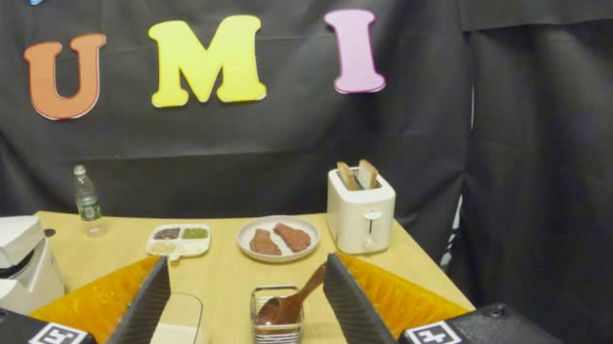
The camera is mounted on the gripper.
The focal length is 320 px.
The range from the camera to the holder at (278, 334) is thirty-nine centimetres.
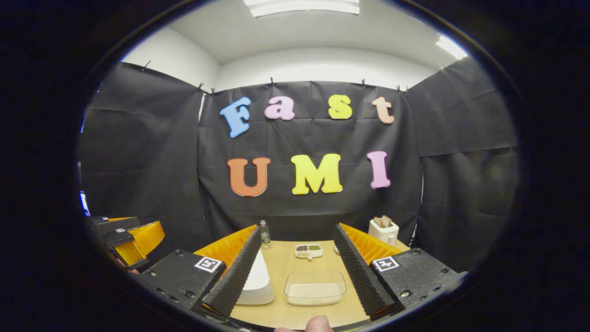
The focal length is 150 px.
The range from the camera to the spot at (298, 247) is seventy-seven centimetres.
